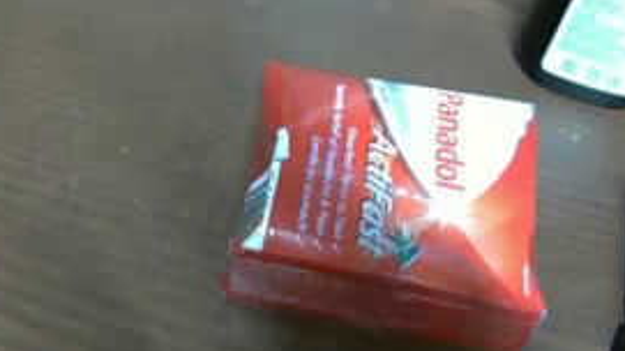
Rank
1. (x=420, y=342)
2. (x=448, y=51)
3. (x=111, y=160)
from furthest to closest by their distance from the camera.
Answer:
1. (x=448, y=51)
2. (x=111, y=160)
3. (x=420, y=342)

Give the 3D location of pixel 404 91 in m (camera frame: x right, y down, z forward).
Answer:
(0.028, -0.026, 0.234)

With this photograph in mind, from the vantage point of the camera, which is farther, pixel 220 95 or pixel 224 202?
pixel 220 95

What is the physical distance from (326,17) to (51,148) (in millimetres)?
118

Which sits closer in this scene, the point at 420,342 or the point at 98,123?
the point at 420,342

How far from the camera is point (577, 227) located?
10.00 inches

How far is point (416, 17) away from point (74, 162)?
0.145 m

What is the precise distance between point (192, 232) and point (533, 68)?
0.139 meters

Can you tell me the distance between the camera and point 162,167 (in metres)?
0.250

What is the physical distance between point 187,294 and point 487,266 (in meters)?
0.086

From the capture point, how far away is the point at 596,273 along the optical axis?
9.68 inches

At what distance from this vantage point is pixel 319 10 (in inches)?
11.69

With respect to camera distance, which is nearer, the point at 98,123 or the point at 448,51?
the point at 98,123

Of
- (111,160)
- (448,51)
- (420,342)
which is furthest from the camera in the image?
(448,51)

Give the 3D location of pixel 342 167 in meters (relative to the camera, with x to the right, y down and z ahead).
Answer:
(0.008, -0.003, 0.215)

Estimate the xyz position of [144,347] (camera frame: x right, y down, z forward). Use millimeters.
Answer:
(-49, 49, 216)

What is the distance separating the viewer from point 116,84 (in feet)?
0.876

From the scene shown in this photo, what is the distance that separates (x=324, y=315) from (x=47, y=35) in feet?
0.492

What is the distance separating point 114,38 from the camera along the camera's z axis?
0.279 meters

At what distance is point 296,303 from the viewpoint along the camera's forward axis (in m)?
0.221

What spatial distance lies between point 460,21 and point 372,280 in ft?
0.449

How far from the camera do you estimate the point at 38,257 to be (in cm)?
22.7

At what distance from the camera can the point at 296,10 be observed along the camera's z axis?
0.296 meters
